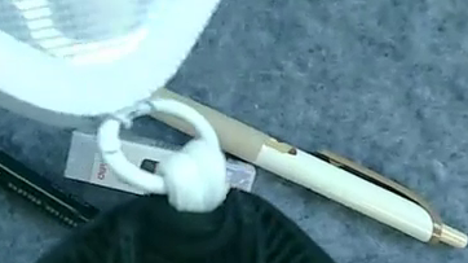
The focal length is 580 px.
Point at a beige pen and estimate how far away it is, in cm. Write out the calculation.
Position in the image: (336, 178)
Opposite edges: (303, 186), (318, 154)
Apparent span = √((318 - 303)² + (186 - 154)²) = 35 px
Actual span ≈ 1.2 cm
Distance = focal length · actual span / apparent span = 580 · 1.2 / 35 = 19.9 cm
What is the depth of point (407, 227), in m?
0.192
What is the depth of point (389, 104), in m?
0.194
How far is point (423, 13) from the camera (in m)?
0.190
